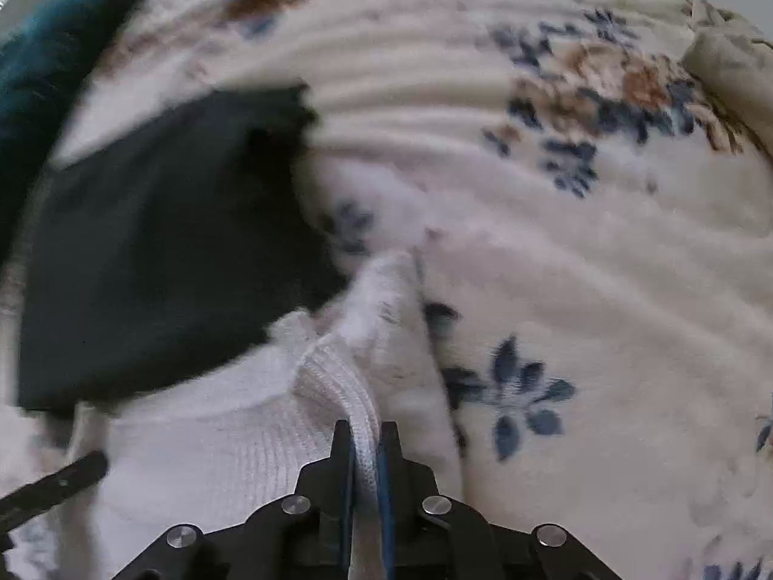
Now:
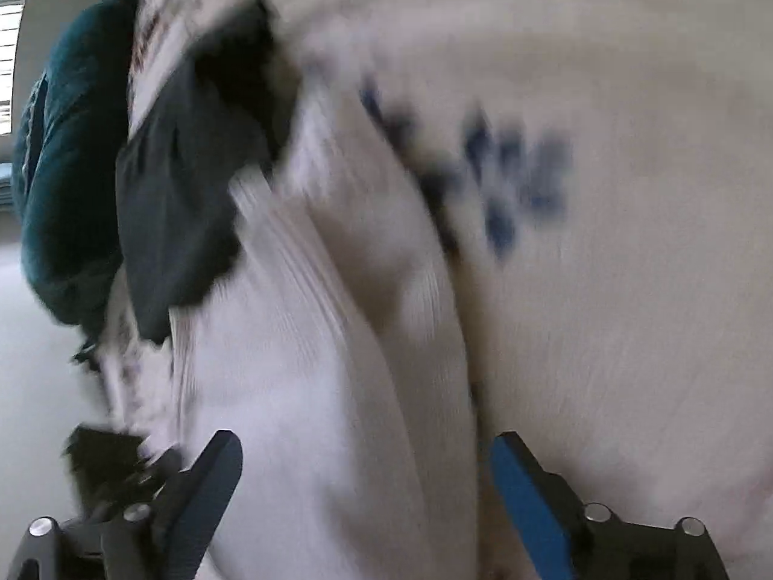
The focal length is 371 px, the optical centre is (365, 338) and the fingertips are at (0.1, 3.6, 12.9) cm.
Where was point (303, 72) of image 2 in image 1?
[336, 202]
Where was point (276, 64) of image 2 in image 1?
[300, 171]
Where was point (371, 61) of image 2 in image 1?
[420, 237]
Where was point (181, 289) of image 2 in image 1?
[99, 377]
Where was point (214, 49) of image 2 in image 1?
[270, 127]
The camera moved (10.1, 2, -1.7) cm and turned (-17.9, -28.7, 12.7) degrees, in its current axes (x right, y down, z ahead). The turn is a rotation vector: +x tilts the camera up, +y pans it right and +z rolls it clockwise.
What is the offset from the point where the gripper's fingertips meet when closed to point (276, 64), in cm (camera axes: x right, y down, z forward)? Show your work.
Same point in image 1: (300, 171)
Lens distortion: too large to triangulate
Estimated depth ≈ 20.7 cm
Right of the camera ≈ -6.4 cm
Down from the camera ≈ -19.8 cm
Offset = (right, down, depth) - fingertips = (-6.4, -19.8, 20.7) - (0.1, 3.6, 12.9) = (-6.5, -23.4, 7.8) cm
Would closing now pinch that exact spot? no
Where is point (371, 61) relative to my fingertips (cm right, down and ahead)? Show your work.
Same point in image 1: (420, 237)
Lens distortion: large, but it mostly cancels out here
With the camera's turn undone = (420, 237) rotated by (17.9, 28.7, -12.7) degrees = (625, 7)
Disparity in x = 625 - 371 = 254 px
Pixels from centre = 625 - 365 = 260 px
Depth = (focal length × move right - pixels from centre × move ahead) / disparity = (371 × 10.1 - 260 × (-1.7)) / 254 = (3747.1 - (-442)) / 254 = 4189.1 / 254 = 16.5 cm
Right of the camera ≈ 0.4 cm
Down from the camera ≈ -15.6 cm
Offset = (right, down, depth) - fingertips = (0.4, -15.6, 16.5) - (0.1, 3.6, 12.9) = (0.3, -19.2, 3.6) cm
Would closing now pinch that exact spot? no
